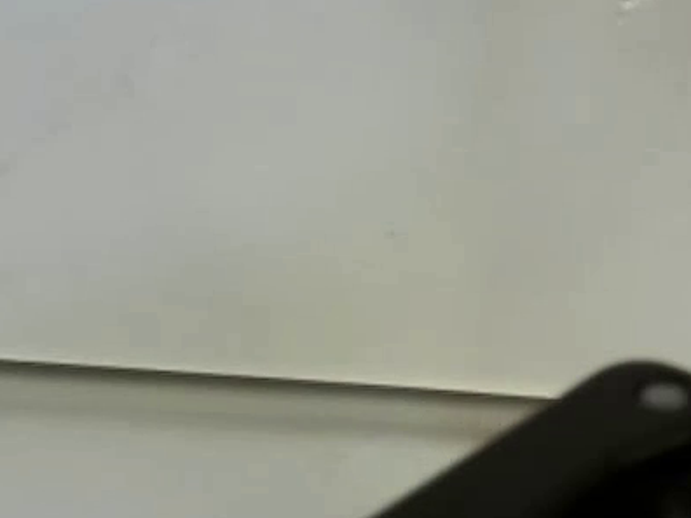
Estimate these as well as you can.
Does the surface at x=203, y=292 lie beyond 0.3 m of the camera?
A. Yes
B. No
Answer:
B. No
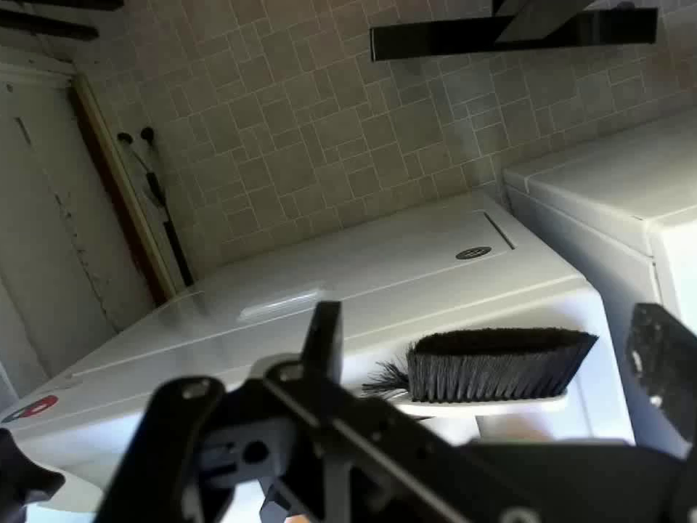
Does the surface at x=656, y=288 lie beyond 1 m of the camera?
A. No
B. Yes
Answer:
A. No
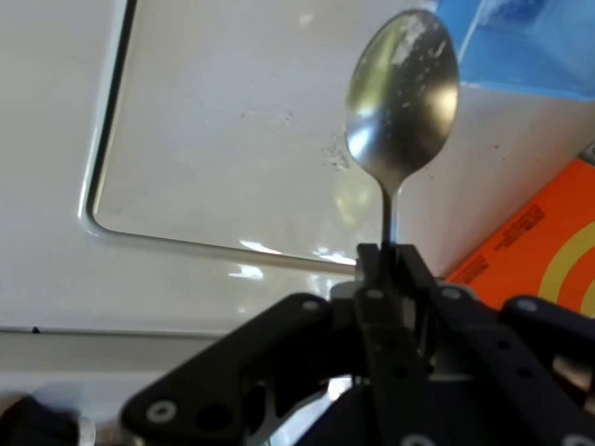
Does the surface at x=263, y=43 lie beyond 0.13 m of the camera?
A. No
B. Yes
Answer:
B. Yes
